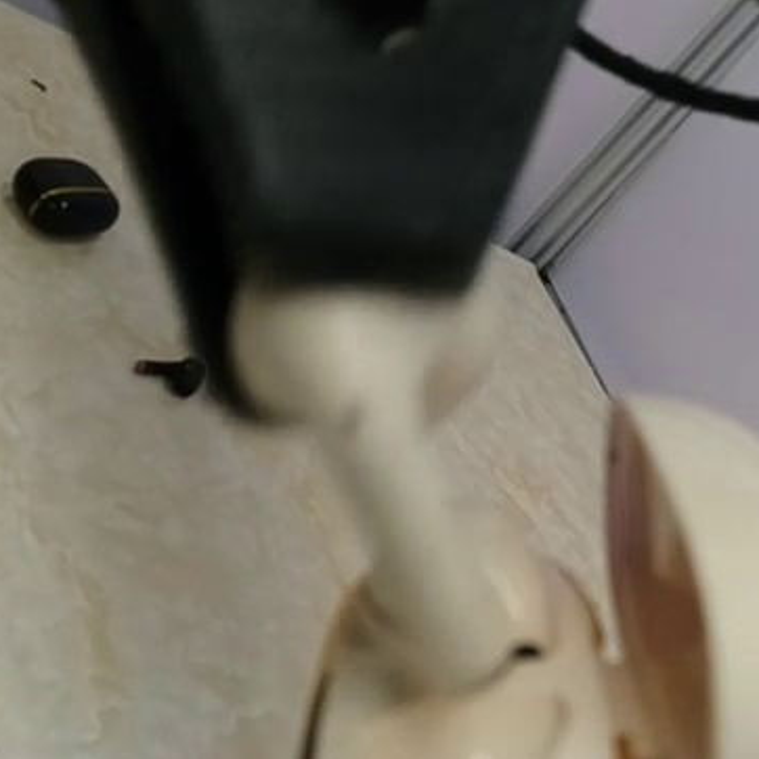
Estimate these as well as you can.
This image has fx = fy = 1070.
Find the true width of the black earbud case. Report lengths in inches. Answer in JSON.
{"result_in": 2.0}
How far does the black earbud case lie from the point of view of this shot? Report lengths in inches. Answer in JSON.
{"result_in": 19.6}
